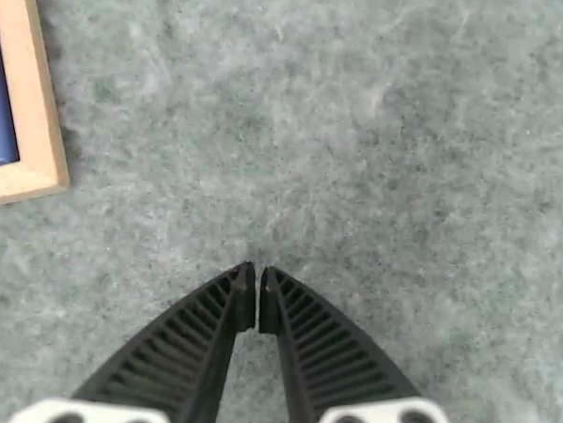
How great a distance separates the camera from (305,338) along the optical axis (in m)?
0.097

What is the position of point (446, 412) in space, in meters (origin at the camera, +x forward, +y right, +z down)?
(0.144, 0.055, 0.066)

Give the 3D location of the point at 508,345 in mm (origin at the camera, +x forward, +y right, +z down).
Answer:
(149, 78, 46)

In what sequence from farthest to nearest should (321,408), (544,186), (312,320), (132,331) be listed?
(544,186) → (132,331) → (312,320) → (321,408)

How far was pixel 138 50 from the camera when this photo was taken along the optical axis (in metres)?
0.147

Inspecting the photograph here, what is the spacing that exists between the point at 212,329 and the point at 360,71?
4.07 inches

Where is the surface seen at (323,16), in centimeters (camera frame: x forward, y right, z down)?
(15.5, 1.5, -7.1)

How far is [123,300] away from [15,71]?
3.15 inches

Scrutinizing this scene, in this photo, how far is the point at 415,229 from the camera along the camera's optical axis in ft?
0.493

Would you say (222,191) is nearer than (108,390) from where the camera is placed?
No

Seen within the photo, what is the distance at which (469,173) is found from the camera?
0.509ft

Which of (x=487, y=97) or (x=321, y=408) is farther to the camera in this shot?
(x=487, y=97)

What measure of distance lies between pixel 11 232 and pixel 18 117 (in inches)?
1.45

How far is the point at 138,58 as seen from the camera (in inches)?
5.77

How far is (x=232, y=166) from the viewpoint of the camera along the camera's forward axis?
0.479 ft

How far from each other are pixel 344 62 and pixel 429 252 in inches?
2.90

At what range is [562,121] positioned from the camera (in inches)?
6.35

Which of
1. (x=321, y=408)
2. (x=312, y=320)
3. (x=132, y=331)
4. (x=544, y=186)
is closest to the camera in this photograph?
(x=321, y=408)

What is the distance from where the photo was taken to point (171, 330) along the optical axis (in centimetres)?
9.7

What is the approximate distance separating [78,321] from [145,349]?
5.7cm

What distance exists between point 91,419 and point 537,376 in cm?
14.4

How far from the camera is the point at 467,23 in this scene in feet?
0.525

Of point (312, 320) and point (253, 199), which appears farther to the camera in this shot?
point (253, 199)
